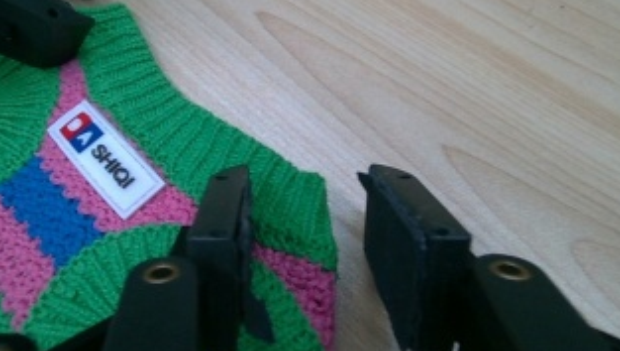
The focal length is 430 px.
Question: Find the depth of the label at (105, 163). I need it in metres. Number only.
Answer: 0.110

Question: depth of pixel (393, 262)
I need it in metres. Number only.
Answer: 0.080

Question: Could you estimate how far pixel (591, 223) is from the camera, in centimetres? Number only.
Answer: 11.6

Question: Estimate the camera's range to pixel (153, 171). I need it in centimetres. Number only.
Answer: 9.8

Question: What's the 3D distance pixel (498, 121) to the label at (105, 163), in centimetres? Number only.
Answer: 11.0

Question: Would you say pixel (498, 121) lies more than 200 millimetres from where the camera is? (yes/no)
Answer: no

